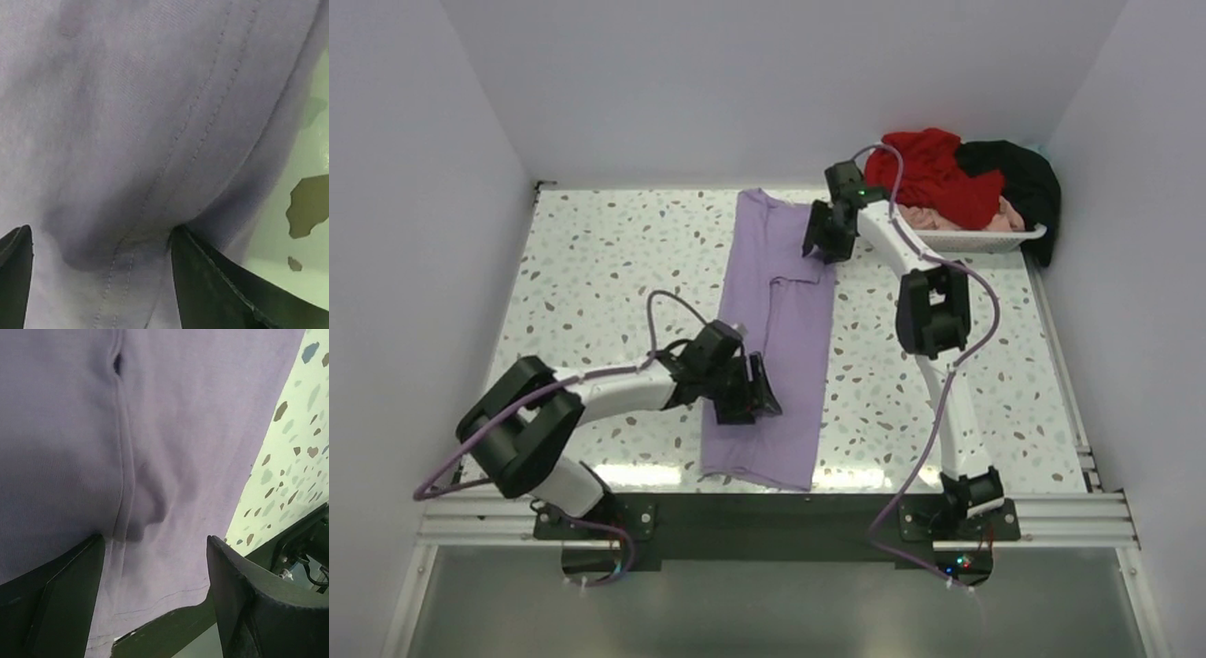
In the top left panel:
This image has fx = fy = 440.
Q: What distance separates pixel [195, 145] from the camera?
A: 5.1 inches
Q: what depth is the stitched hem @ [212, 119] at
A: 5.0 inches
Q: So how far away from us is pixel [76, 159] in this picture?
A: 5.6 inches
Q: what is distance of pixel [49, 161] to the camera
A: 5.7 inches
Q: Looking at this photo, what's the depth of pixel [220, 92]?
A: 4.9 inches
